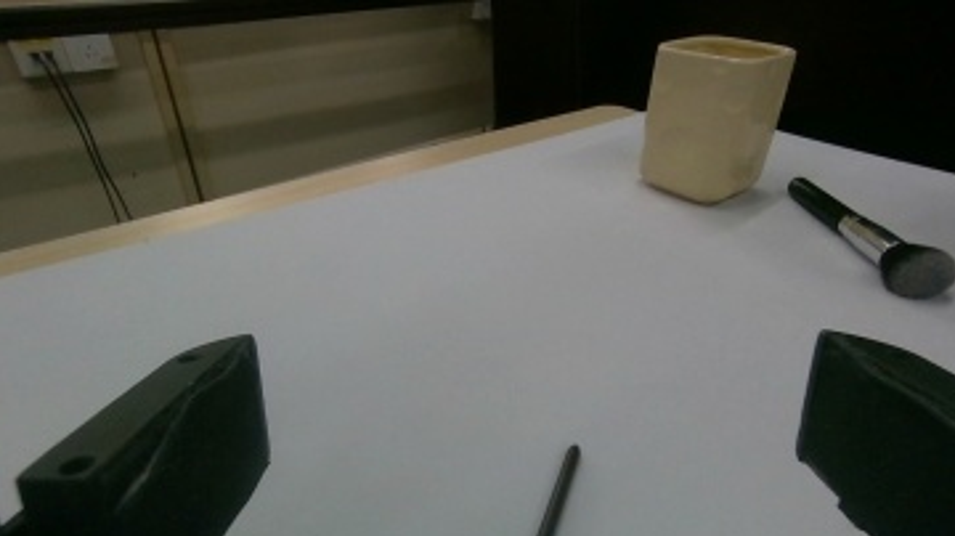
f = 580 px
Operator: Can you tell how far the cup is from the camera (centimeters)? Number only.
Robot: 39.5
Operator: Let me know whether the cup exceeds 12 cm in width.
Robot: no
